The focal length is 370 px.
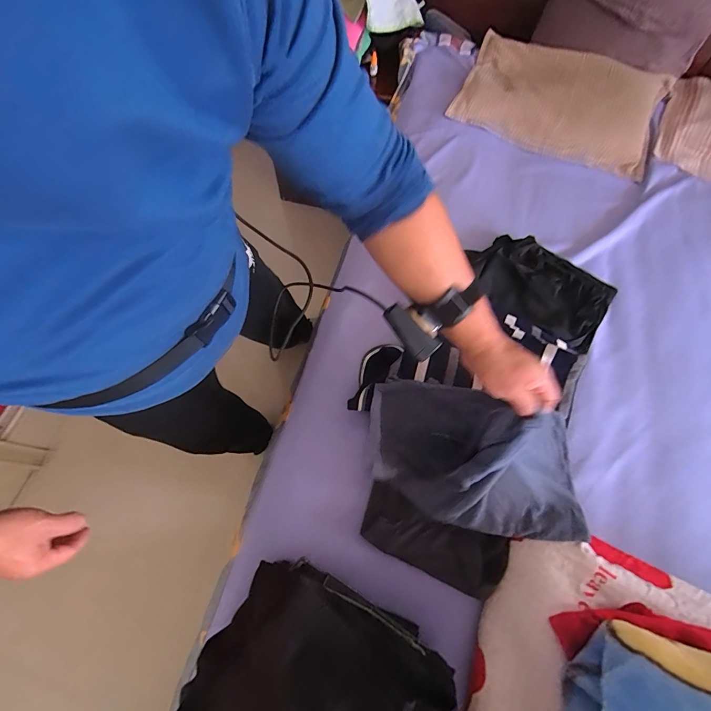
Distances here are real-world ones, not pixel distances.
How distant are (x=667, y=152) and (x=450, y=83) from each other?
623 millimetres

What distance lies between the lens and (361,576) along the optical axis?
1.927ft

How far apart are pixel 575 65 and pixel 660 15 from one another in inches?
8.13

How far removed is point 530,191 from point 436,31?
0.582 metres

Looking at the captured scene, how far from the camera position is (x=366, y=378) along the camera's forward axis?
719mm

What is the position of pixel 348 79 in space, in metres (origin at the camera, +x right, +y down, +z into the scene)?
(-0.005, -0.197, 0.265)

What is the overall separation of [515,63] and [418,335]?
103.3 cm

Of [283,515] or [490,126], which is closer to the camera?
[283,515]

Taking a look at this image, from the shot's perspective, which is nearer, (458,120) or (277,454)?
(277,454)

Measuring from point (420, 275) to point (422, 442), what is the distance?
0.335 meters

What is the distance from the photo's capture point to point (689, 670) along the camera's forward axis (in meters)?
0.386

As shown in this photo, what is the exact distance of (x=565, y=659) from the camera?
48.5 cm

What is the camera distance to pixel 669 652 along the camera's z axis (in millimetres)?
405

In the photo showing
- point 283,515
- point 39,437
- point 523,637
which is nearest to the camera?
point 523,637

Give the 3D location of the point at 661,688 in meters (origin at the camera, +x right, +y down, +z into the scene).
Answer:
(0.306, 0.332, 0.371)

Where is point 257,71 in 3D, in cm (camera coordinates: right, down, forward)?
(-5.8, -16.7, 21.8)

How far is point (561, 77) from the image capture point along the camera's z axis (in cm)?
95.9

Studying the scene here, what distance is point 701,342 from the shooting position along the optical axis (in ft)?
2.573

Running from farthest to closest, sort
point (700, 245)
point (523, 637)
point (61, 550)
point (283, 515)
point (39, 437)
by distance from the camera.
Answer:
point (39, 437) > point (700, 245) > point (283, 515) > point (523, 637) > point (61, 550)

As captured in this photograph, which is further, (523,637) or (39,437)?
(39,437)

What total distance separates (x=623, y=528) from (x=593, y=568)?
15.3 centimetres

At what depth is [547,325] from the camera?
0.734m

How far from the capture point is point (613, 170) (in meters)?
0.941
